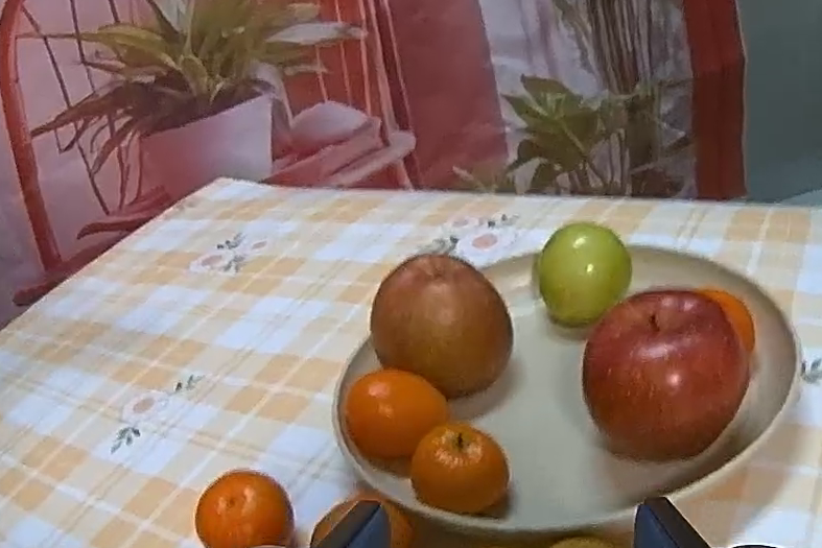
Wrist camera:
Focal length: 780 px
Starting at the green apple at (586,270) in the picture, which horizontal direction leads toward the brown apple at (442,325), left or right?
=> left
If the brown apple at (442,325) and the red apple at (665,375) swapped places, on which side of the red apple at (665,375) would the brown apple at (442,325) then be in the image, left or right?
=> right
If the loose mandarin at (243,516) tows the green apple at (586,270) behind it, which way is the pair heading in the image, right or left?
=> left
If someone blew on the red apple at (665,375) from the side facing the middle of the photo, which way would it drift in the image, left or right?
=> right
